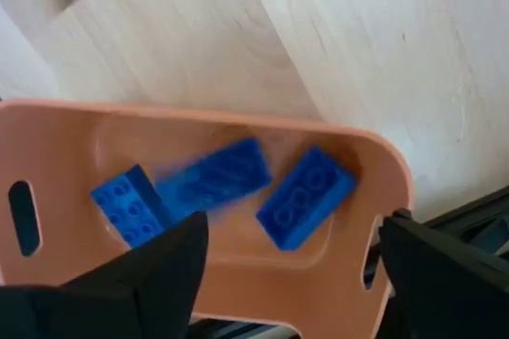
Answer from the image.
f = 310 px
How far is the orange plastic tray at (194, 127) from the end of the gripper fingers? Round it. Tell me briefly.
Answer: About 13 centimeters from the orange plastic tray at (194, 127).
